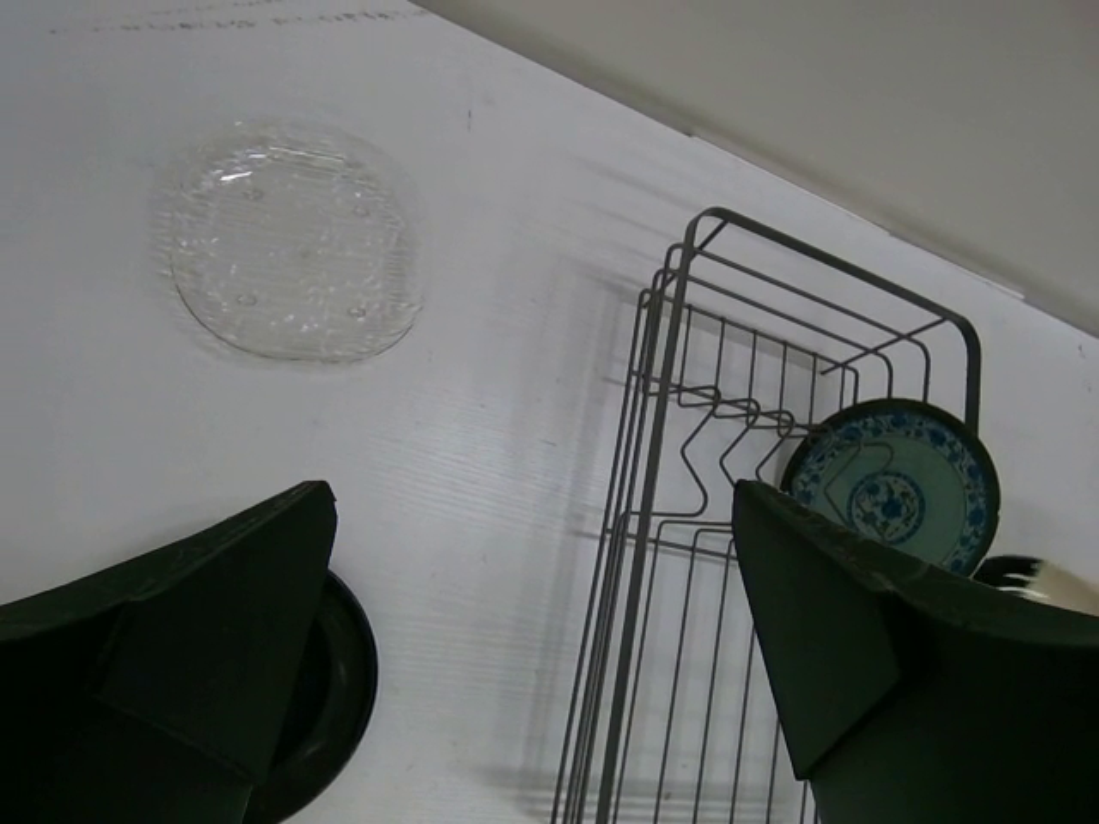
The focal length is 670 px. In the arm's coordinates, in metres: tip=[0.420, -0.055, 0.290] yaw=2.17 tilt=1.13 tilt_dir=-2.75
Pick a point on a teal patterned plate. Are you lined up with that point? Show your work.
Teal patterned plate: pixel (890, 467)
Spot straight below the gripper: (357, 532)
Gap right in the image ~ 0.343 m
Gap up in the image ~ 0.045 m
Image right, in the arm's axes = (cos(yaw), sin(yaw)) = (cos(2.17), sin(2.17)) = (-0.564, 0.826)
Image up, in the arm's axes = (-sin(yaw), cos(yaw)) = (-0.826, -0.564)
Move = gap right * image right + gap up * image up = 0.343 * (-0.564, 0.826) + 0.045 * (-0.826, -0.564) = (-0.231, 0.258) m
New position = tip + move = (0.420, -0.055) + (-0.231, 0.258) = (0.189, 0.203) m
Length of the move = sqrt((-0.231)**2 + 0.258**2) = 0.346 m
Lined up (within 0.02 m)? 0.346 >= 0.02, so no
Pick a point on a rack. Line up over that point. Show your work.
Rack: pixel (765, 333)
Spot straight below the gripper: (357, 532)
Gap right in the image ~ 0.307 m
Gap up in the image ~ 0.161 m
Image right, in the arm's axes = (cos(yaw), sin(yaw)) = (cos(2.17), sin(2.17)) = (-0.564, 0.826)
Image up, in the arm's axes = (-sin(yaw), cos(yaw)) = (-0.826, -0.564)
Move = gap right * image right + gap up * image up = 0.307 * (-0.564, 0.826) + 0.161 * (-0.826, -0.564) = (-0.306, 0.163) m
New position = tip + move = (0.420, -0.055) + (-0.306, 0.163) = (0.114, 0.108) m
Length of the move = sqrt((-0.306)**2 + 0.163**2) = 0.347 m
Lined up before the move (within 0.02 m)? 0.347 >= 0.02, so no
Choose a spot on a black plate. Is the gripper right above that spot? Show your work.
Black plate: pixel (327, 721)
Spot straight below the gripper: (357, 532)
Gap right in the image ~ -0.013 m
Gap up in the image ~ -0.104 m
Image right, in the arm's axes = (cos(yaw), sin(yaw)) = (cos(2.17), sin(2.17)) = (-0.564, 0.826)
Image up, in the arm's axes = (-sin(yaw), cos(yaw)) = (-0.826, -0.564)
Move = gap right * image right + gap up * image up = -0.013 * (-0.564, 0.826) + (-0.104) * (-0.826, -0.564) = (0.093, 0.048) m
New position = tip + move = (0.420, -0.055) + (0.093, 0.048) = (0.513, -0.007) m
Length of the move = sqrt(0.093**2 + 0.048**2) = 0.105 m
Lined up (within 0.02 m)? 0.105 >= 0.02, so no
